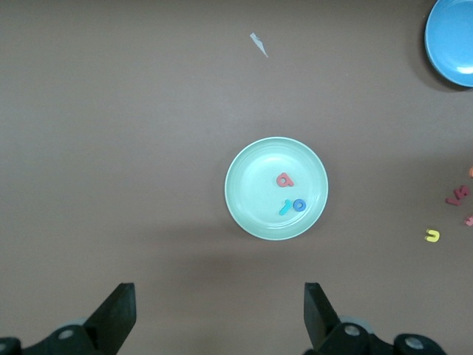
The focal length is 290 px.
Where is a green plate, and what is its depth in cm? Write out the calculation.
Location: (256, 200)
Endpoints: (225, 188), (327, 188)
Span in the image = 327 - 225 = 102 px
Actual span ~ 19.7 cm
Distance from the camera = focal length * actual span / span in the image = 290 * 19.7 / 102 = 56.0 cm
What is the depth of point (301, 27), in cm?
54.8
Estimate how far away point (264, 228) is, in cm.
55.7
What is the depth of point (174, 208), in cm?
56.5
